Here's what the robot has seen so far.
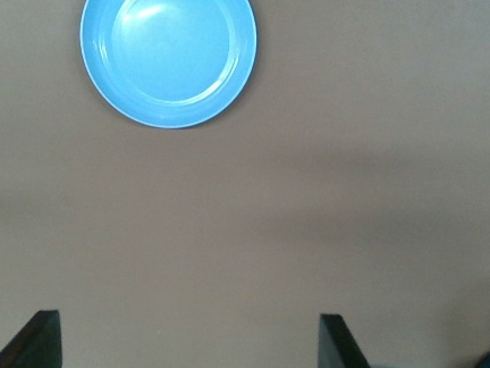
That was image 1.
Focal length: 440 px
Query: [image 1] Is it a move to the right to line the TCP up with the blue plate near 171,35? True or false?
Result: false
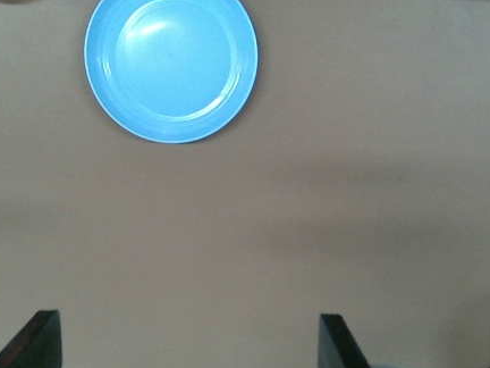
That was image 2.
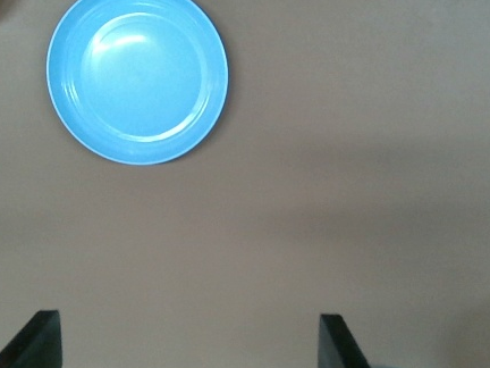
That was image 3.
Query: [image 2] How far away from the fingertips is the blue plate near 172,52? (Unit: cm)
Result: 41.1 cm
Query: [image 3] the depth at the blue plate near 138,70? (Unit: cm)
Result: 50.1 cm
